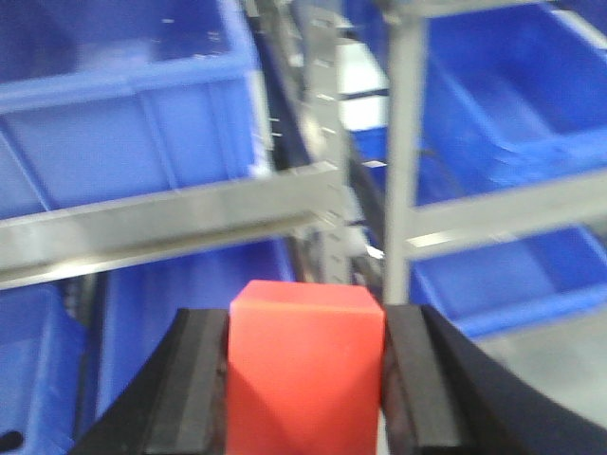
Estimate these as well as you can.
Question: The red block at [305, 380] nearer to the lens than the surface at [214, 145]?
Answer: Yes

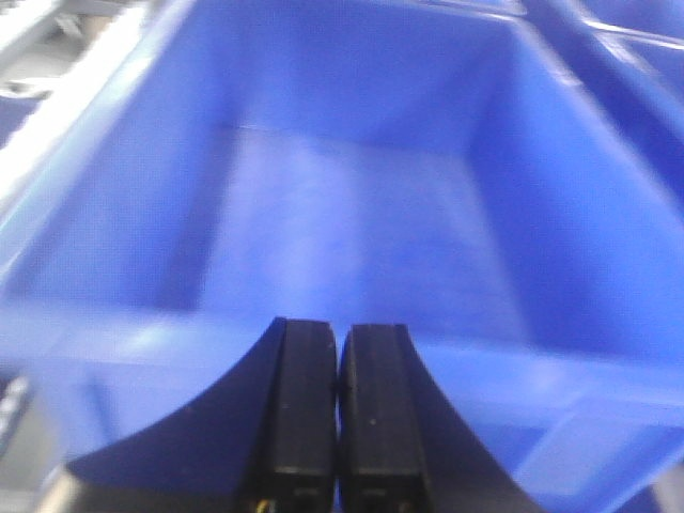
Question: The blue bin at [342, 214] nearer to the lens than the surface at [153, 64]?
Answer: No

